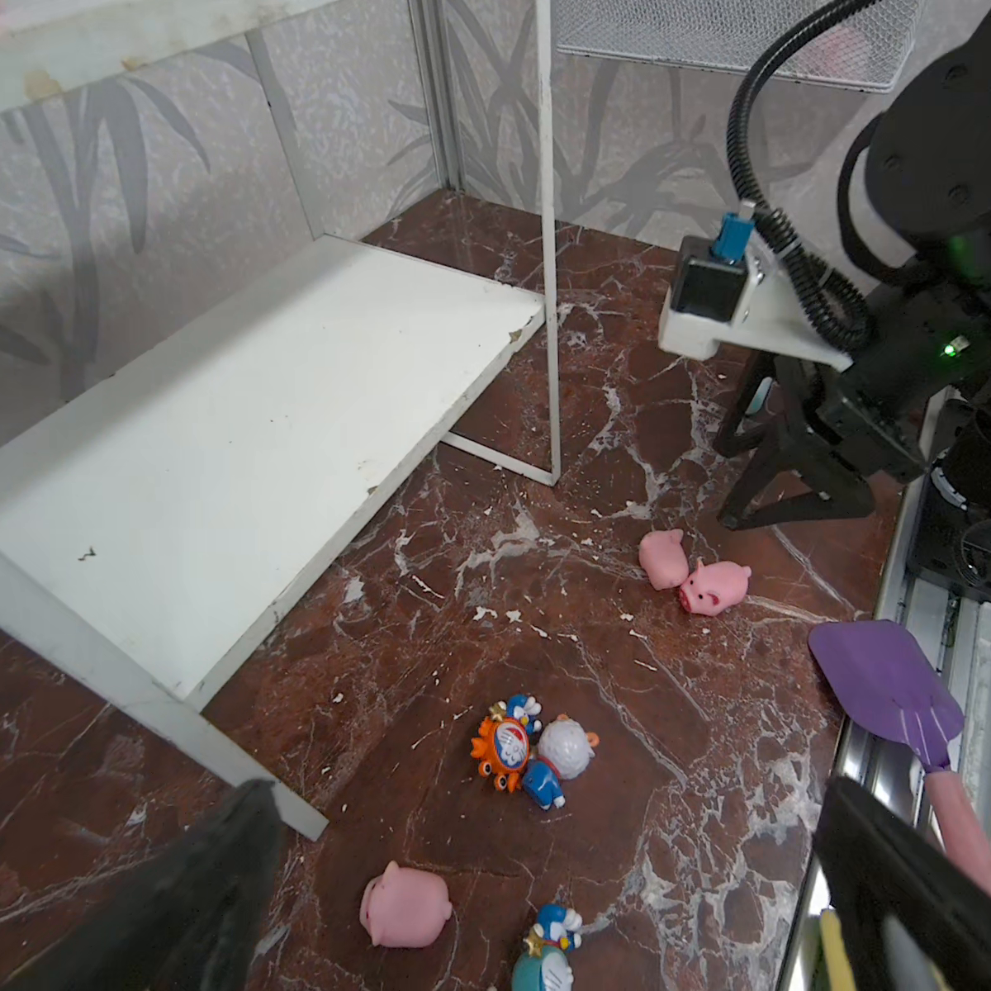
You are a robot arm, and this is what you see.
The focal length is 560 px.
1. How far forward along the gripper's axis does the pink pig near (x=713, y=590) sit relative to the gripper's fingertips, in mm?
252 mm ahead.
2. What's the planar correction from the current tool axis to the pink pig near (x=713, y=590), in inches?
The gripper should go 4.6 in right and 5.5 in down.
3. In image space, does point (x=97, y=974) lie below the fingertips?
Yes.
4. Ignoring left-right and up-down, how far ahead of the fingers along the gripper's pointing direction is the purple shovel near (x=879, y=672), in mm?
It's 199 mm.
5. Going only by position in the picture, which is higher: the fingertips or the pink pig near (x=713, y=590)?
In the picture, the pink pig near (x=713, y=590) appears higher than the fingertips.
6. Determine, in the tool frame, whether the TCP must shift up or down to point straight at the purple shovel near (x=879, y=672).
It's down in the gripper's frame.
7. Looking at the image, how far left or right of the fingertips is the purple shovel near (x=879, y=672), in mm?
About 209 mm right, I think.
